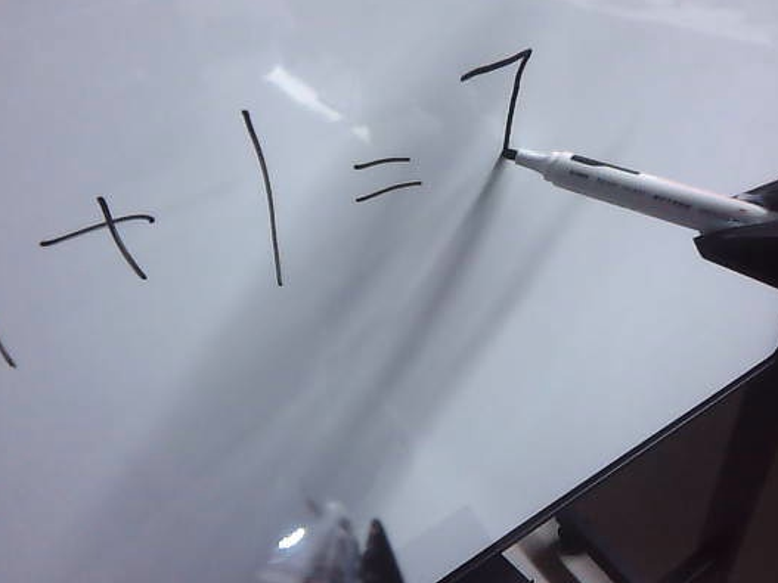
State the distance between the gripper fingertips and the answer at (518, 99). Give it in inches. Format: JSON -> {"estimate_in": 8.9}
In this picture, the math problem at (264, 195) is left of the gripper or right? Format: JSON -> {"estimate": "left"}
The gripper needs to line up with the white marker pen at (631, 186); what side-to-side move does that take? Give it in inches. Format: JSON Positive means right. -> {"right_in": 3.6}
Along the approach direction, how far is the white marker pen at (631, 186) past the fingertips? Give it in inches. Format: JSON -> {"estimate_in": 7.3}
